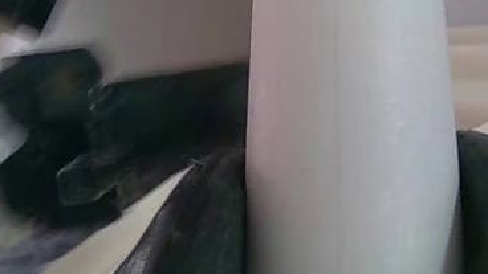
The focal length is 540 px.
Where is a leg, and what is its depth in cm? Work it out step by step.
Location: (346, 68)
Edges: (248, 121), (452, 121)
Apparent size = 452 - 248 = 204 px
Actual size ≈ 3.0 cm
Depth = focal length * actual size / apparent size = 540 * 3.0 / 204 = 7.9 cm
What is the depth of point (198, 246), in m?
0.065
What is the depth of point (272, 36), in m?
0.081
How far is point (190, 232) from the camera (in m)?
0.067
